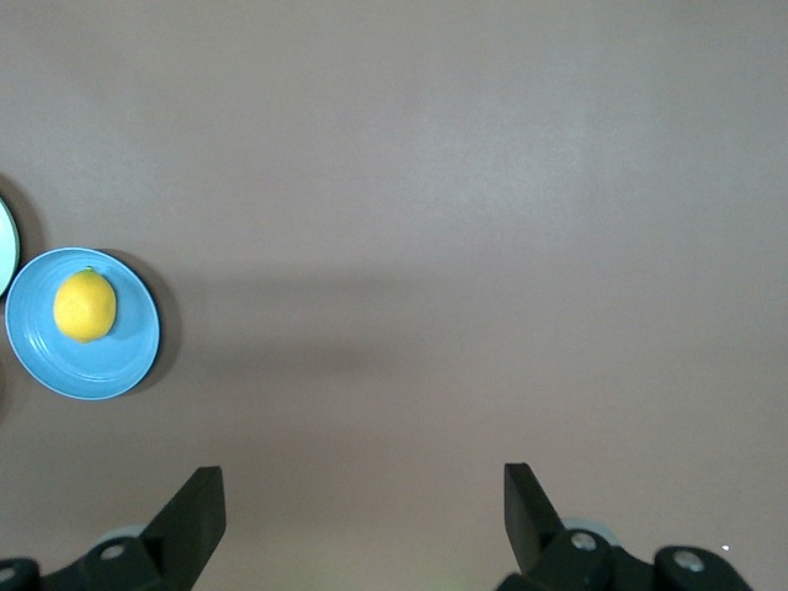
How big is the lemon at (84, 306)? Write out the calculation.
True size ≈ 7.5 cm
Opposite edges: (62, 284), (109, 331)
Size in the image = √((109 - 62)² + (331 - 284)²) = 66 px
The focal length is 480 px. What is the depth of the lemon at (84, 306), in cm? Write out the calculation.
Depth = focal length × true size / size in the image = 480 × 7.5 / 66 = 54.5 cm
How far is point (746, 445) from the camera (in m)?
0.614
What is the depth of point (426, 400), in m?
0.622
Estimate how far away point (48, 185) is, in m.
0.595
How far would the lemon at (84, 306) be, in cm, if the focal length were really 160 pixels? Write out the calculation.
Depth = focal length × true size / size in the image = 160 × 7.5 / 66 = 18.2 cm
